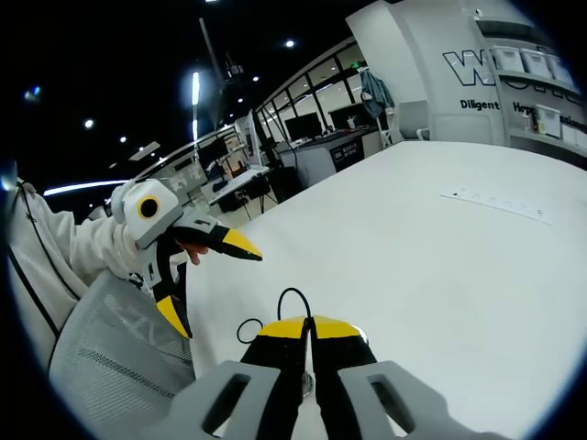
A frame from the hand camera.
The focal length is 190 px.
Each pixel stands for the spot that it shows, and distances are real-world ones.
What is the direct line distance between the point at <328, 115> and the point at <339, 141>?
73.2 inches
If I drew a straight line from the point at <415, 356> to the point at <354, 245>, how long would it be?
8.5 inches
Would you say the point at <402, 323> sits under 20 inches away from the camera?
yes
Compute the depth of the point at <240, 296> in camera coordinates.
12.3 inches
